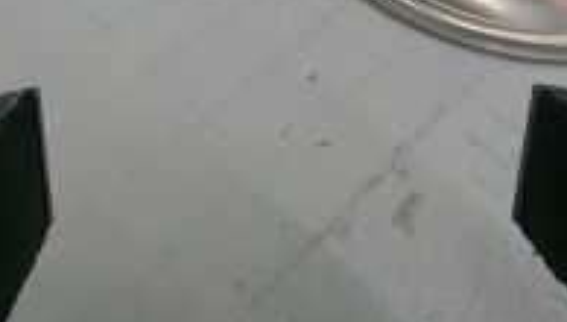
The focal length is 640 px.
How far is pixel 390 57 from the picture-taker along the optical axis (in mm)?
172

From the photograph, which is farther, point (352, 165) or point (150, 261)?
point (352, 165)

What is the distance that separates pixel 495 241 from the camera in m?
0.15

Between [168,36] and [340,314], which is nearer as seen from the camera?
[340,314]

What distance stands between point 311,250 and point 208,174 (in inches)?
1.12

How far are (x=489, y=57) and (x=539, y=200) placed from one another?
0.278 ft

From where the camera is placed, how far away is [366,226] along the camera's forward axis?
146mm

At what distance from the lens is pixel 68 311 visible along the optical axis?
0.413 feet

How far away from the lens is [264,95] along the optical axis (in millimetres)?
160

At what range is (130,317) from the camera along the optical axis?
0.13m

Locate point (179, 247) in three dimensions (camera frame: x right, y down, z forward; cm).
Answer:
(-2.2, 1.8, 13.6)

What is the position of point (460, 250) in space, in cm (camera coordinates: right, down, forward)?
(3.8, 1.9, 14.7)

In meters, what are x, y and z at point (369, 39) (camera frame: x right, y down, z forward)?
(0.023, -0.033, 0.174)

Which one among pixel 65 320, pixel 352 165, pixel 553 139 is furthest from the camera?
pixel 352 165

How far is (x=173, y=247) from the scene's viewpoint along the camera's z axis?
0.14 meters

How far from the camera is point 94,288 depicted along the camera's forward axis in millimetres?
129

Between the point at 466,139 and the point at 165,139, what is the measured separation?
0.07 meters

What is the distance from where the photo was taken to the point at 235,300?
0.435 ft

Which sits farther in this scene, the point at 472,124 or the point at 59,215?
the point at 472,124

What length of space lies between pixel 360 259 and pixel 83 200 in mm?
62

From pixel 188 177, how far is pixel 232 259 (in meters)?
0.02

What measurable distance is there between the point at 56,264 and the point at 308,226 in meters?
0.05

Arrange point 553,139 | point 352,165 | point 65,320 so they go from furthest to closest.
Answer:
point 352,165 > point 65,320 > point 553,139
